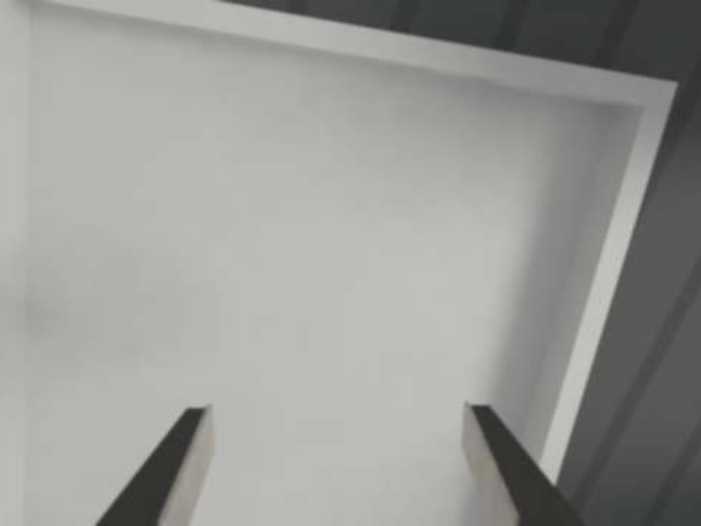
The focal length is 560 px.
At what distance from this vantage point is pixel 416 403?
0.186 meters

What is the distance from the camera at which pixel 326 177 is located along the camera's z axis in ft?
0.539

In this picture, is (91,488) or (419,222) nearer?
(419,222)

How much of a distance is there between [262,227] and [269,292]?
0.069ft

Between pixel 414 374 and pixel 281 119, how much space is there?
3.58 inches

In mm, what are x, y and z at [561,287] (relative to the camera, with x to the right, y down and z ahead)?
(67, 8, 176)

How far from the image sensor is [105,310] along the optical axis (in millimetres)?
173

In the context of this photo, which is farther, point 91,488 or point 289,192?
point 91,488

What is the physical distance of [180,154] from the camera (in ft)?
0.528

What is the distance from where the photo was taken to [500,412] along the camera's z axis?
188 mm

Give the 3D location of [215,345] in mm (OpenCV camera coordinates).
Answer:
(-43, 26, 178)

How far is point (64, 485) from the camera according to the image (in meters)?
0.189

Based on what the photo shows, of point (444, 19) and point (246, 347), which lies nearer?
point (444, 19)

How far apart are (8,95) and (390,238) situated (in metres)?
0.112

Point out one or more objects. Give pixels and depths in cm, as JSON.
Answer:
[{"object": "tray", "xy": [282, 254], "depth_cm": 17.0}]

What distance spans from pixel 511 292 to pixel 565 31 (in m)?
0.078

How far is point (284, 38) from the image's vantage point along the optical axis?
13.9cm

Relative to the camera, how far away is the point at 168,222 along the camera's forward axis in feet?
0.546
